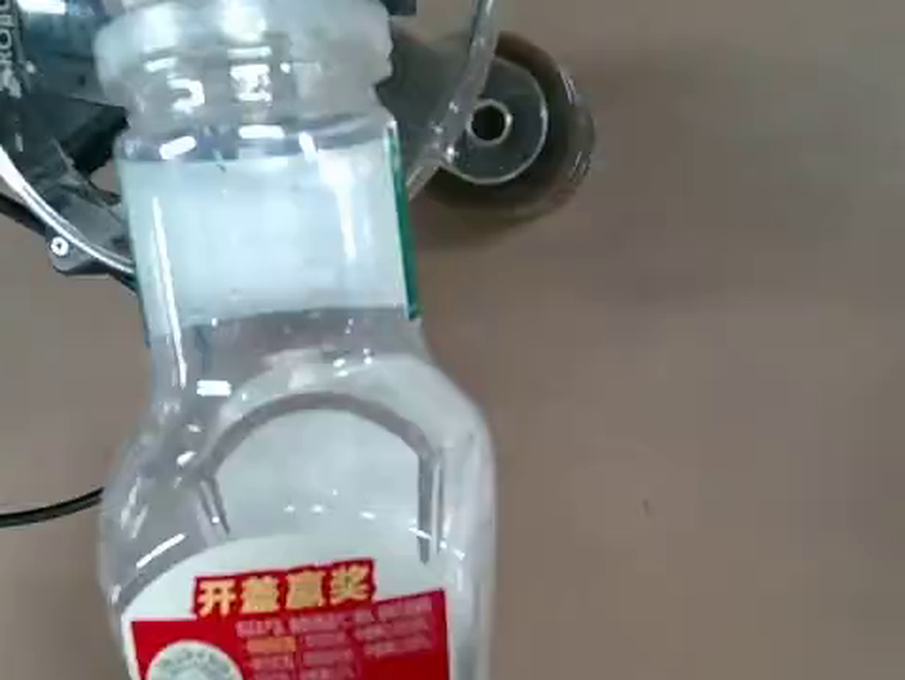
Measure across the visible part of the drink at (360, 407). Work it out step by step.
True size ≈ 4.6 cm
Edge pixels: (146, 410), (476, 406)
Apparent size = √((476 - 146)² + (410 - 406)²) = 330 px
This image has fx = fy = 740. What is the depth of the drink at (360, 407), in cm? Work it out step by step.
Depth = focal length · true size / apparent size = 740 · 4.6 / 330 = 10.3 cm
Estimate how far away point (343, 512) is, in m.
0.092
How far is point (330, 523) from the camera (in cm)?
9.1
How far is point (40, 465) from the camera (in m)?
0.669
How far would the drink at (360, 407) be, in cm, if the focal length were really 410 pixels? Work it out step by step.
Depth = focal length · true size / apparent size = 410 · 4.6 / 330 = 5.7 cm
